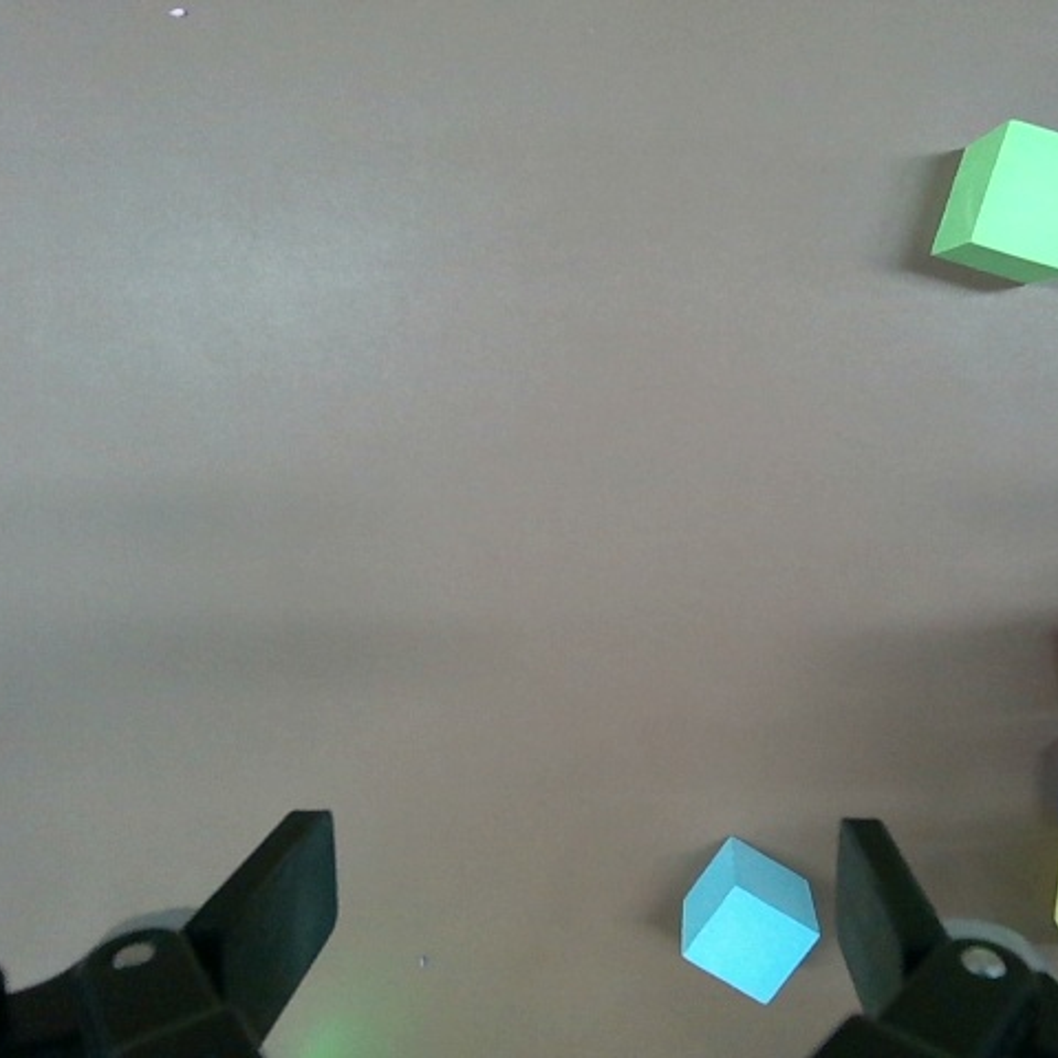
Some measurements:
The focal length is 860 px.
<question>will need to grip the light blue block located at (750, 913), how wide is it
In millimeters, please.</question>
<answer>80 mm.</answer>
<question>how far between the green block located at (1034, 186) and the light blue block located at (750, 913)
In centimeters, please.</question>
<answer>43.0 cm.</answer>
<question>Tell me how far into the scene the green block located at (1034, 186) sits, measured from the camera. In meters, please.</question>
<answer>0.423 m.</answer>
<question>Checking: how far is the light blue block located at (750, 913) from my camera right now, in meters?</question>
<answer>0.508 m.</answer>
